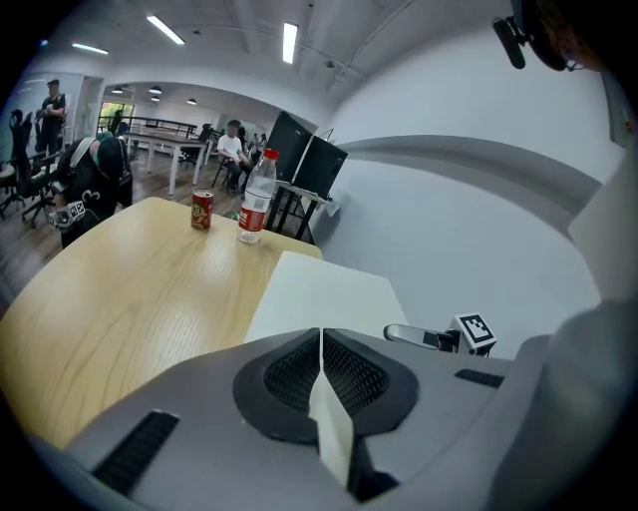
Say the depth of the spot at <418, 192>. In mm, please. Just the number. 810
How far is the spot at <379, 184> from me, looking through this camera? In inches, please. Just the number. 46.2
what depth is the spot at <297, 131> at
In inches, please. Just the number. 36.3
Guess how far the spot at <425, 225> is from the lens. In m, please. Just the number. 0.733
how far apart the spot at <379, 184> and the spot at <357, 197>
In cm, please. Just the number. 29.9
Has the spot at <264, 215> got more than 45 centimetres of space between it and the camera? no
